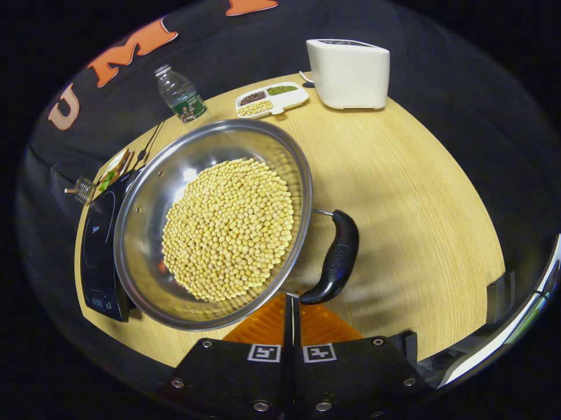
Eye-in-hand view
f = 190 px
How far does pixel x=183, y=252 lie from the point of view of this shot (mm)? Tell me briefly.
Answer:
The distance between the lens and pixel x=183, y=252 is 199 millimetres.
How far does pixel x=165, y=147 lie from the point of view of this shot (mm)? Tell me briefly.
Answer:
The distance between the lens and pixel x=165, y=147 is 219 millimetres.
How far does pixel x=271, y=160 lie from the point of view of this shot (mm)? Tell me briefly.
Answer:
The distance between the lens and pixel x=271, y=160 is 209 millimetres.
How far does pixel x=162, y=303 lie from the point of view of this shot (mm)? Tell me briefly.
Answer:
The distance between the lens and pixel x=162, y=303 is 147 millimetres.
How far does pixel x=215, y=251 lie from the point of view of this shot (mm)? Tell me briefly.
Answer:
The distance between the lens and pixel x=215, y=251 is 188 millimetres.
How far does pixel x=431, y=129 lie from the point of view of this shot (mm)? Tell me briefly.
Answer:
The distance between the lens and pixel x=431, y=129 is 504 millimetres.
